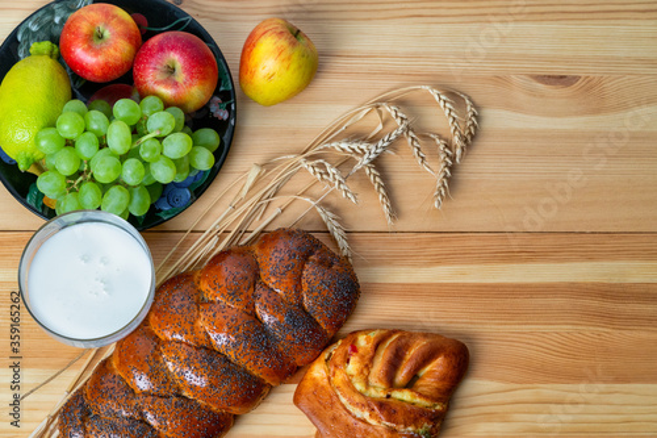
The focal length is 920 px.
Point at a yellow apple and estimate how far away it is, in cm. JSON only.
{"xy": [276, 62], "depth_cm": 75.6}
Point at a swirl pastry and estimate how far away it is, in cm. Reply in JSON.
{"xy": [383, 384], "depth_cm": 75.6}
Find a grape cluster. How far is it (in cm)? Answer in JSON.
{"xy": [120, 154], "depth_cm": 72.3}
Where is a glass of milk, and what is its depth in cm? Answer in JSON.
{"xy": [87, 278], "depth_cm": 69.1}
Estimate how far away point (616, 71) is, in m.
0.84
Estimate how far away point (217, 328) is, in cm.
73.5
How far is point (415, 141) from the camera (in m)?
0.80
